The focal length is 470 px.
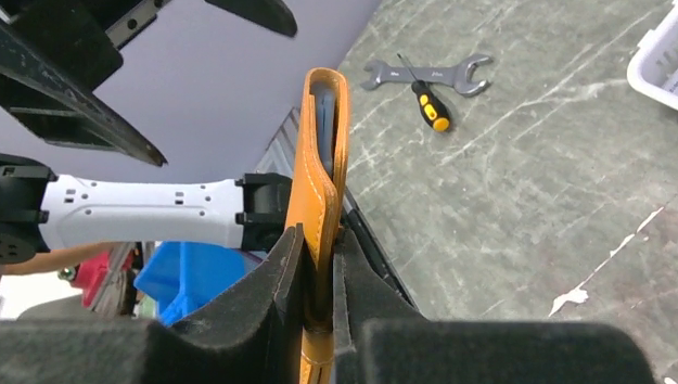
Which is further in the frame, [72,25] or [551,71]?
[551,71]

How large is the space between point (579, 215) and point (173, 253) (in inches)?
25.02

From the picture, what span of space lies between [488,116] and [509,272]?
0.164 m

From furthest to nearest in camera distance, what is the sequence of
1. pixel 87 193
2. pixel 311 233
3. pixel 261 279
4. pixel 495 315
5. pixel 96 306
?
pixel 96 306
pixel 87 193
pixel 495 315
pixel 311 233
pixel 261 279

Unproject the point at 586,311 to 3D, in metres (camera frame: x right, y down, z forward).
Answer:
(0.189, 0.091, 0.360)

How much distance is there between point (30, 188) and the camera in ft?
1.498

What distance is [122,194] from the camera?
479 mm

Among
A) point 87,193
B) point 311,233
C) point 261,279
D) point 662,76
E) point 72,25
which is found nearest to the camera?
point 261,279

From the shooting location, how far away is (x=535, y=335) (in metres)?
0.033

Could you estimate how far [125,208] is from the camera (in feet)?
1.546

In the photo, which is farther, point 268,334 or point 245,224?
point 245,224

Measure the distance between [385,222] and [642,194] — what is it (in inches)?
10.80

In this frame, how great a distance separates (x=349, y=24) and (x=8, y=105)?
61.1cm

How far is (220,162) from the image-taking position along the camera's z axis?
0.836m

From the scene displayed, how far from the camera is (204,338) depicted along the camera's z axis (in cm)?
6.7

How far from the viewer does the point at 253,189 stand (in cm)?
52.8

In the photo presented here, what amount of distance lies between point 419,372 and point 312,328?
111 millimetres

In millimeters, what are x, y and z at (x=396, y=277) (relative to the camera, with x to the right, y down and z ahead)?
(64, 94, 525)

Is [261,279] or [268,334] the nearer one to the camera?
[268,334]

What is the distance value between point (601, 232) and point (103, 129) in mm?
353

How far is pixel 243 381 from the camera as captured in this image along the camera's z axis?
0.058 m

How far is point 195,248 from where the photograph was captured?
0.716 m

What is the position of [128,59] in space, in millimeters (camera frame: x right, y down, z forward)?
(-306, -193, 675)
